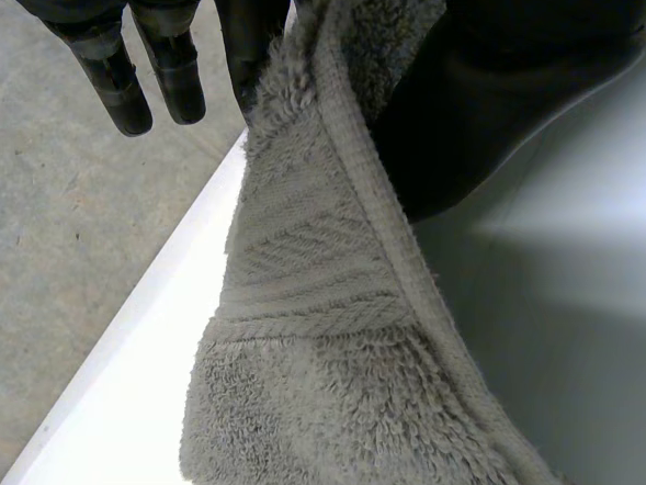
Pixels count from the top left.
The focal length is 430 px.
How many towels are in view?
There is one towel in view.
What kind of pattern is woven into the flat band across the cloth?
Diagonal lines and stripes
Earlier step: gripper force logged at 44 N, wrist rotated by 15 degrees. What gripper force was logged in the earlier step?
44 N
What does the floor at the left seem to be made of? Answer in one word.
Concrete
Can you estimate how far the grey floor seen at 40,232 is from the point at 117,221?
That's roughly 3.7 in.
